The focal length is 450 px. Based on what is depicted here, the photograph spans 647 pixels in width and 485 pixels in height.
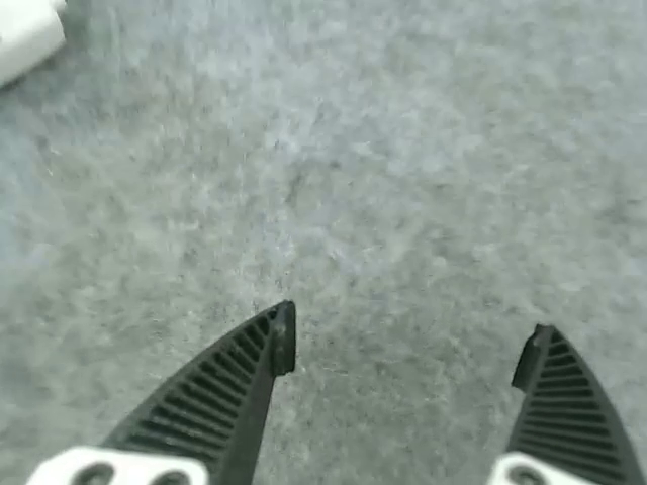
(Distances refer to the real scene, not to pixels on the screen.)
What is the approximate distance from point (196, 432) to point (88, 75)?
0.546ft

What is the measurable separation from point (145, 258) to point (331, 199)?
0.266ft

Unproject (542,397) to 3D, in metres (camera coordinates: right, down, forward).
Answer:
(0.043, 0.032, 0.095)

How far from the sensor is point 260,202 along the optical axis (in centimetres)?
19.6

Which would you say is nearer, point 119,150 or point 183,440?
point 183,440

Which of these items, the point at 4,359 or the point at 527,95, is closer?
the point at 4,359

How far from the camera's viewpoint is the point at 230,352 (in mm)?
107

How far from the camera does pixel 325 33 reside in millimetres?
221

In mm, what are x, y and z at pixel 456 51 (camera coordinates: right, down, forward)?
(64, -101, 240)

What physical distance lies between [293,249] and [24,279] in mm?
100

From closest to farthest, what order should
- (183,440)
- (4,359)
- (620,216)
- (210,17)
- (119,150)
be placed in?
(183,440) < (4,359) < (119,150) < (210,17) < (620,216)

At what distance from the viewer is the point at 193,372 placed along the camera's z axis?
9.6cm

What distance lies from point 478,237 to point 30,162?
0.634 ft

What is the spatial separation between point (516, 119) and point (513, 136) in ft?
0.035

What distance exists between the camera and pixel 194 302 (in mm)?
180

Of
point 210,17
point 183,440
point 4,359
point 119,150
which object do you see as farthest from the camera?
point 210,17

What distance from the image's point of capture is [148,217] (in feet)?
0.597

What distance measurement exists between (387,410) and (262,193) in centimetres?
10.6

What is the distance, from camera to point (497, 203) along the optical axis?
0.226 meters

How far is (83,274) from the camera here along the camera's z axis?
0.171 m

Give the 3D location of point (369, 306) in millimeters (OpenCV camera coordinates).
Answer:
(16, 28, 198)

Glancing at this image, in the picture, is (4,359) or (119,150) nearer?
(4,359)

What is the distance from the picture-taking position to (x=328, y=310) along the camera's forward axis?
7.60 inches
